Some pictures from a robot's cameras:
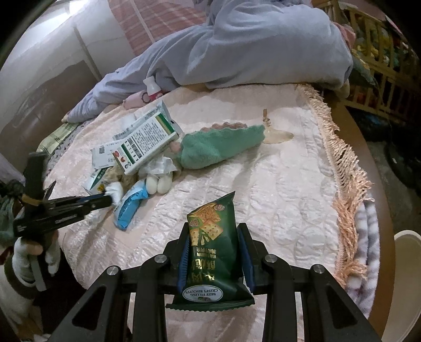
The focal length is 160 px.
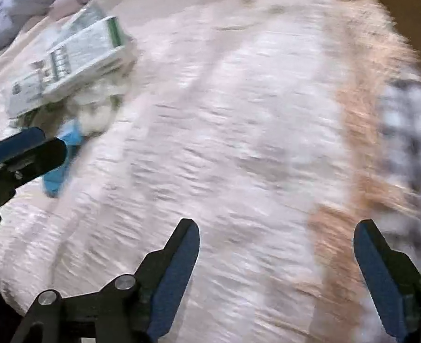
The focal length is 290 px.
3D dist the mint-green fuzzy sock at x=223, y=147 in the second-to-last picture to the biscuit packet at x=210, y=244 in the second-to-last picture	0.14 m
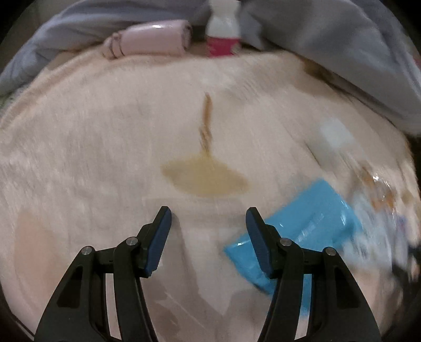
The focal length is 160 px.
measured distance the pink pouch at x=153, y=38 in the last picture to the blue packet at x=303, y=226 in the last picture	0.29 m
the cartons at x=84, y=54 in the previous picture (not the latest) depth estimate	0.26 m
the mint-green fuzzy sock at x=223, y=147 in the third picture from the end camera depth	0.21 m
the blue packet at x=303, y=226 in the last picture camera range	0.11 m
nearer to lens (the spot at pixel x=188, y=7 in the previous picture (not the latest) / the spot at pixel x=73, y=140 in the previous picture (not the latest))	the spot at pixel x=73, y=140 in the previous picture (not the latest)
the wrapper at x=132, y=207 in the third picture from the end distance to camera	0.21 m
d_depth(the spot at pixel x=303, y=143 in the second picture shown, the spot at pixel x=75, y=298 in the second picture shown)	0.08 m
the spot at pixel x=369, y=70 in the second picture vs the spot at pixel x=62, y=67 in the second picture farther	the spot at pixel x=62, y=67 in the second picture
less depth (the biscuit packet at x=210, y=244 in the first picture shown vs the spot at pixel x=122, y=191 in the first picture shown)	the biscuit packet at x=210, y=244 in the first picture shown
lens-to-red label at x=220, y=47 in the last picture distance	0.18 m
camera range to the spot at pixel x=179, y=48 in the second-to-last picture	0.28 m
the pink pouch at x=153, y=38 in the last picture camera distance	0.17 m
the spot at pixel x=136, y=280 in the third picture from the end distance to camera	0.06 m
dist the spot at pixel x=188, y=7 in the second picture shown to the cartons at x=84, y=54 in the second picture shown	0.14 m
